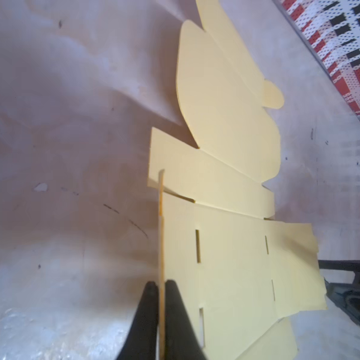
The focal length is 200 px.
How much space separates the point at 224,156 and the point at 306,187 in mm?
248

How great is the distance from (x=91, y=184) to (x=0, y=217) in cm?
5.3

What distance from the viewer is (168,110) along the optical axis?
0.182m

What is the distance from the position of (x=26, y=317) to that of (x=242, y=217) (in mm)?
184

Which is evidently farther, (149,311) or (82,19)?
(82,19)

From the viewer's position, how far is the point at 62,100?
12.7 cm

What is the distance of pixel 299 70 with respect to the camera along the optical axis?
1.231ft

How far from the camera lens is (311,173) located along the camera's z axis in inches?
15.45

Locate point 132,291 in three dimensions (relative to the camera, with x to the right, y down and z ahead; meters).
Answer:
(-0.037, 0.081, 0.155)

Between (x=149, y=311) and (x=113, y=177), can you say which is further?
(x=113, y=177)

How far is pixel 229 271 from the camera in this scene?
6.89 inches

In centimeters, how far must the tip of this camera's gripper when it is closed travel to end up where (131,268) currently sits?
6.9

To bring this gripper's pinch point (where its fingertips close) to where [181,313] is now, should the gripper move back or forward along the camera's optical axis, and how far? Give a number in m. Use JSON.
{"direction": "back", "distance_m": 0.020}

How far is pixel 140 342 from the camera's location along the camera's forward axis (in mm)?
61

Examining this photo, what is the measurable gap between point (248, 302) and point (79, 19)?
252mm

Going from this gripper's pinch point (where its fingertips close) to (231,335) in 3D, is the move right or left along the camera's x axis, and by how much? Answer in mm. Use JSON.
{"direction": "right", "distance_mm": 50}

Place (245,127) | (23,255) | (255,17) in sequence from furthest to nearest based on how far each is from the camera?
(255,17) → (245,127) → (23,255)

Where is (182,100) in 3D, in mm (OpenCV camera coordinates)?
(2, -63, 173)

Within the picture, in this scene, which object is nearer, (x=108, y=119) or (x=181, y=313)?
(x=181, y=313)

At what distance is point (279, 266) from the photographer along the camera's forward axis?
252 millimetres

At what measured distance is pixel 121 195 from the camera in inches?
5.98

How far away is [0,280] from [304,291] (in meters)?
0.300

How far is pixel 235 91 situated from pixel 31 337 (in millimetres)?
260

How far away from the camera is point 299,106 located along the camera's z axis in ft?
1.213

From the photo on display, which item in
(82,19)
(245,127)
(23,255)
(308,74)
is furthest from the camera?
(308,74)

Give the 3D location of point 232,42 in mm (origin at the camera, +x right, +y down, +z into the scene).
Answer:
(59, -148, 239)

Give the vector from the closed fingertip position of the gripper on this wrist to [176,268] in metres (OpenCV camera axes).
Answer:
(0.007, 0.002, 0.033)
